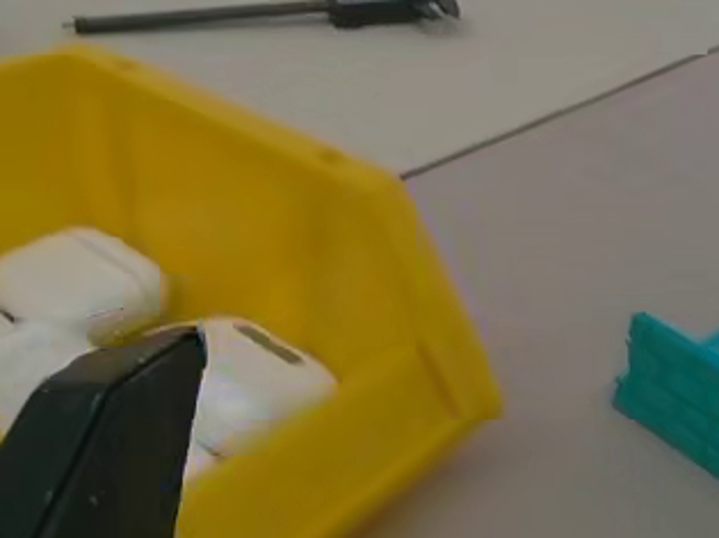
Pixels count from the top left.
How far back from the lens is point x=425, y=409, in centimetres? Around 20.6 centimetres.
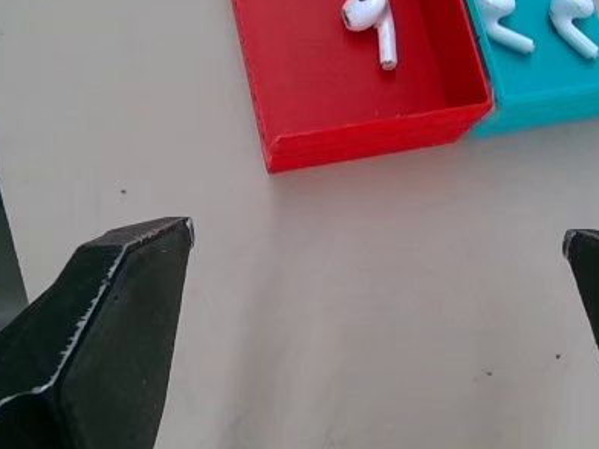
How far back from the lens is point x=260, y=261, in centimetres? Around 20.4 centimetres.
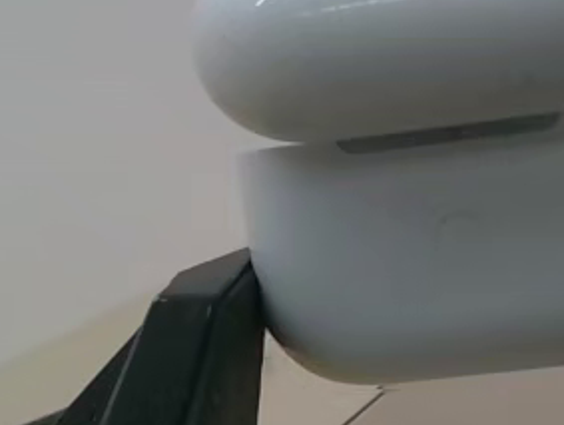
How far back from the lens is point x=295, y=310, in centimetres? Around 9.1 centimetres.
